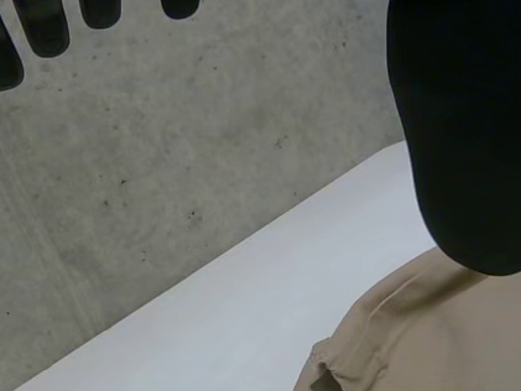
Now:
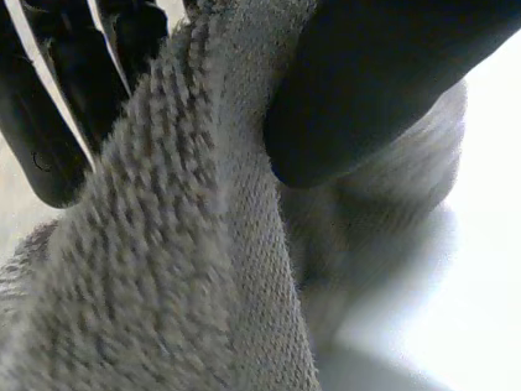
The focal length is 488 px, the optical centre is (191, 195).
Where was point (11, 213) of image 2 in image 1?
out of view
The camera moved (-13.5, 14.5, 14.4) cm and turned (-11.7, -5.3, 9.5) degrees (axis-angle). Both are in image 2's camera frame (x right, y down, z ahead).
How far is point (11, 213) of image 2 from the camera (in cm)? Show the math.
In image 1: out of view, so can't triangulate
Estimated depth ≈ 45.1 cm
